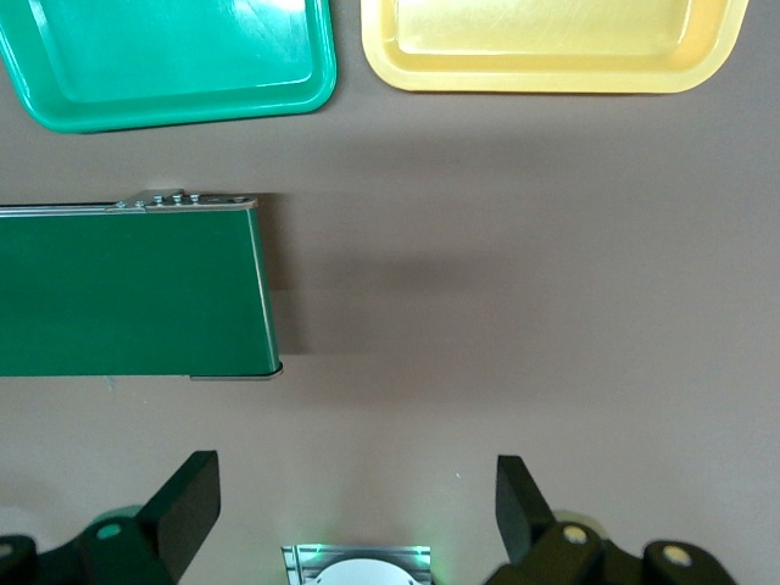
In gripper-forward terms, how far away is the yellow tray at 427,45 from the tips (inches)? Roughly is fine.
The yellow tray at 427,45: 9 inches.
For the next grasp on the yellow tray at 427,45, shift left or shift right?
Easy: right.
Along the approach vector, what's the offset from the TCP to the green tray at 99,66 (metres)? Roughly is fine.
It's 0.24 metres.
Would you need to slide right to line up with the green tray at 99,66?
Nope
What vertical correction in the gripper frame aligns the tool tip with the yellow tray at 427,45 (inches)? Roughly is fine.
Move 9 inches up.
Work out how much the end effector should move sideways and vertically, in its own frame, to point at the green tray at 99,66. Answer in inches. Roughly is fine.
It's 9 inches left and 9 inches up in the gripper's frame.
